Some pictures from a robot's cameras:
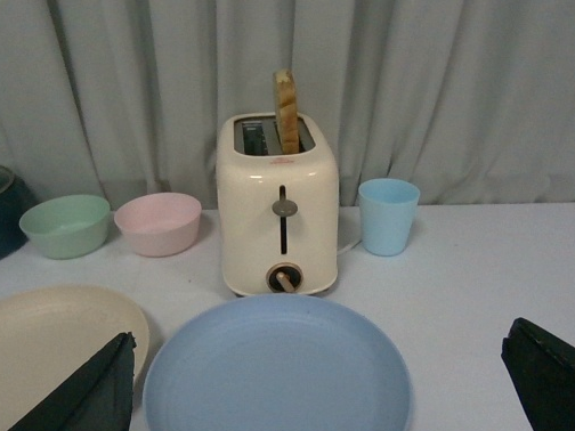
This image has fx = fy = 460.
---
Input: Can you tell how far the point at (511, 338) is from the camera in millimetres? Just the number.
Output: 98
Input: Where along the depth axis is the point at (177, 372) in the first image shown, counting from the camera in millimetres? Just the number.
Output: 406
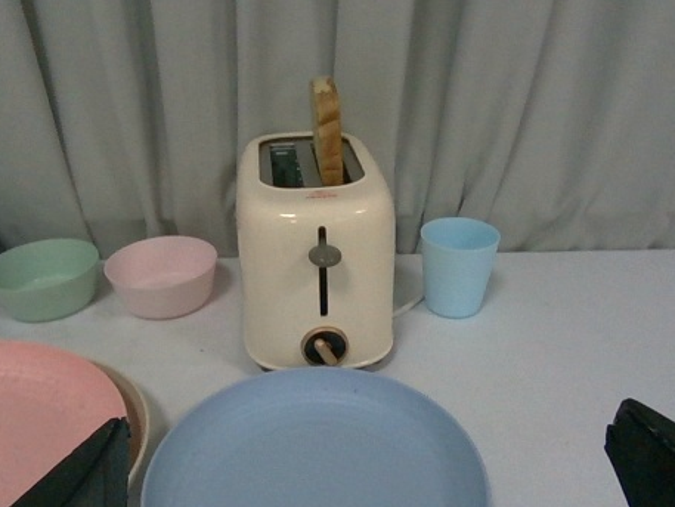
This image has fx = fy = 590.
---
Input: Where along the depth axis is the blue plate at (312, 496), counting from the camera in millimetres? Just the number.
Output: 393
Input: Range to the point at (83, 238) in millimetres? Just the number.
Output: 690
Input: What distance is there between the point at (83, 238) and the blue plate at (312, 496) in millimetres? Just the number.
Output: 453
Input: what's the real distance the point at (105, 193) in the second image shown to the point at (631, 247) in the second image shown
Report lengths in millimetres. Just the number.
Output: 631
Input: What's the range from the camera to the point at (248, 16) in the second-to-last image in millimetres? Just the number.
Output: 568
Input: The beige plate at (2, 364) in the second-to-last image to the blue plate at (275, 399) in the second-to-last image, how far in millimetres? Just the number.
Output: 270
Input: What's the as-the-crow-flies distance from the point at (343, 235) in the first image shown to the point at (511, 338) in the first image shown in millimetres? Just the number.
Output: 550
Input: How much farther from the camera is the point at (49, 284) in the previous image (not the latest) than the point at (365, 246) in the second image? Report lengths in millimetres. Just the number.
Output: 89
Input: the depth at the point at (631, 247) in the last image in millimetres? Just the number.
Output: 740
